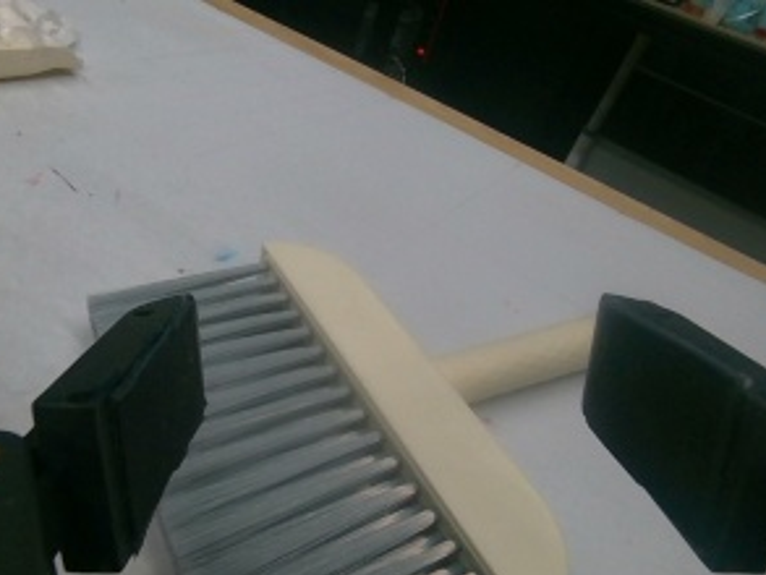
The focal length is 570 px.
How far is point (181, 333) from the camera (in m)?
0.090
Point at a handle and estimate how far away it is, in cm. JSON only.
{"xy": [539, 356], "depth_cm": 22.6}
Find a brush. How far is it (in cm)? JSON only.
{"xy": [356, 516], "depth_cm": 15.4}
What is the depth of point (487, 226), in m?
0.334
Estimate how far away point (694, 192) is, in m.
1.435
